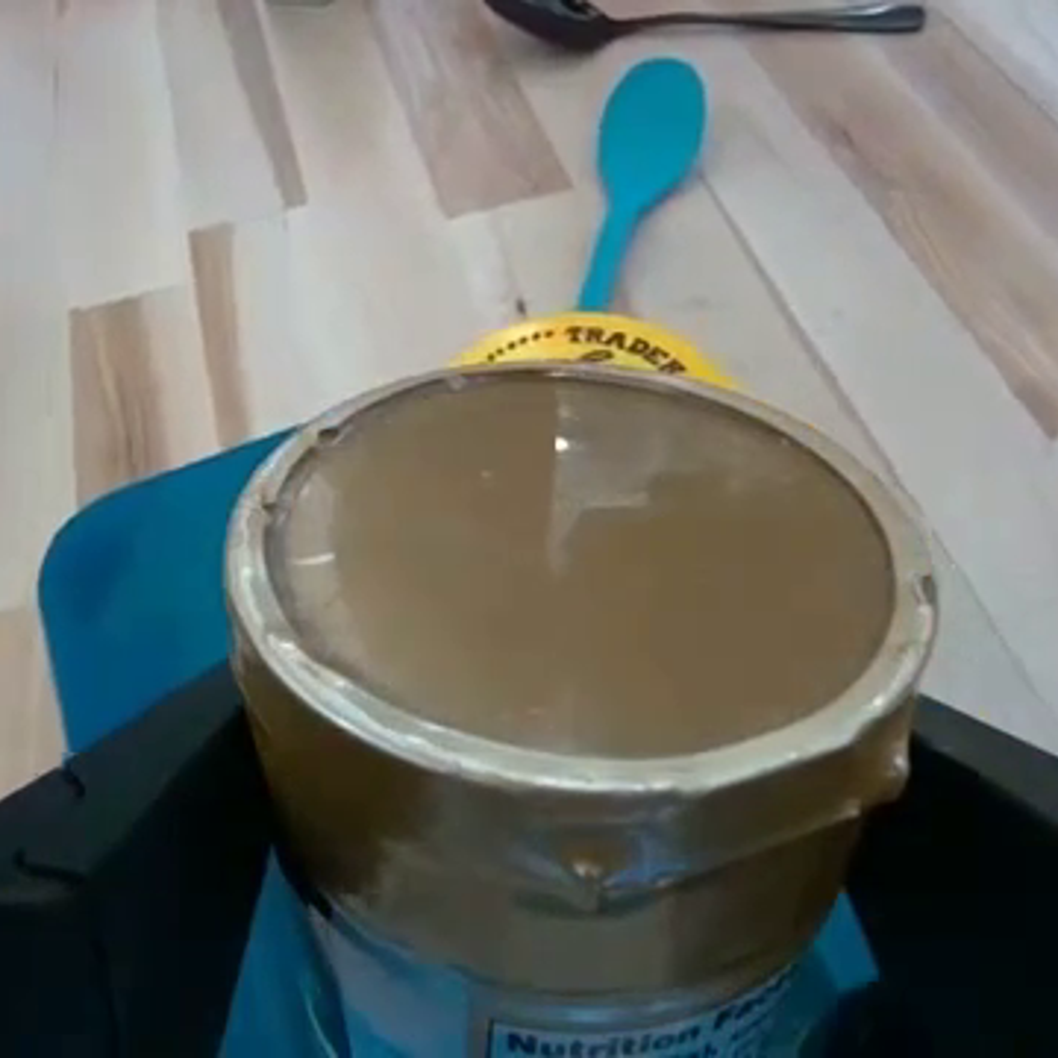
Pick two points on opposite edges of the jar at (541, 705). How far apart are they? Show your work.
True span ≈ 5.1 cm
Edge pixels: (248, 705), (912, 705)
Span in pixels = 912 − 248 = 664 px
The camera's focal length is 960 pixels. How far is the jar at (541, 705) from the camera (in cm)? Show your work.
Distance from the camera = focal length × true span / span in pixels = 960 × 5.1 / 664 = 7.4 cm
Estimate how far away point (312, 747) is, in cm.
7.2
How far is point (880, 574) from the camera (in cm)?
8.0
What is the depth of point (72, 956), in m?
0.057
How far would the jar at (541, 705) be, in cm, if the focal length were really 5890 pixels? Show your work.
Distance from the camera = focal length × true span / span in pixels = 5890 × 5.1 / 664 = 45.2 cm
